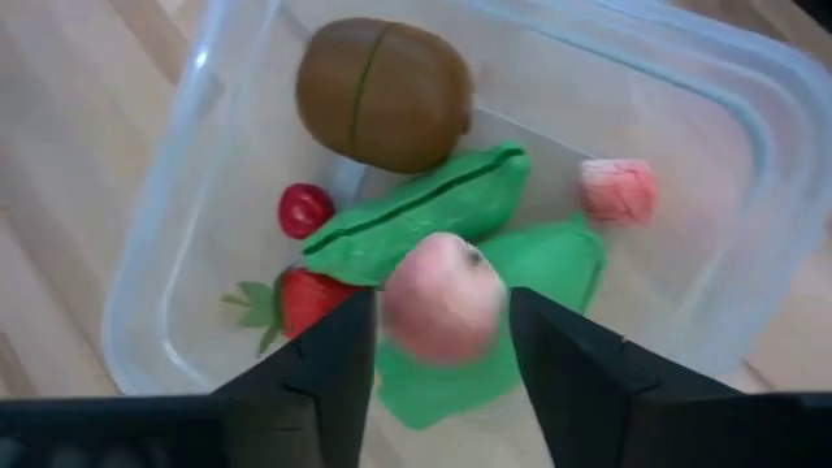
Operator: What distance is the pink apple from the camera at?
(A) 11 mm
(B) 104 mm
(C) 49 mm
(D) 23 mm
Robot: B
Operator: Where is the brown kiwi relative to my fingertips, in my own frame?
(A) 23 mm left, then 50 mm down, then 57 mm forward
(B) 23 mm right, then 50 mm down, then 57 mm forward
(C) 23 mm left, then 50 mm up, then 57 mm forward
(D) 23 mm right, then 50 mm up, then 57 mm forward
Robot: C
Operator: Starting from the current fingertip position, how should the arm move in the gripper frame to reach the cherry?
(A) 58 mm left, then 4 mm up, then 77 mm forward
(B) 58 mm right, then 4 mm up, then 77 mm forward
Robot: A
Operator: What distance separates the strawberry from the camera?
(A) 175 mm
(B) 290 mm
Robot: A
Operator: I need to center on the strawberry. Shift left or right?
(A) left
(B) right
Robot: A
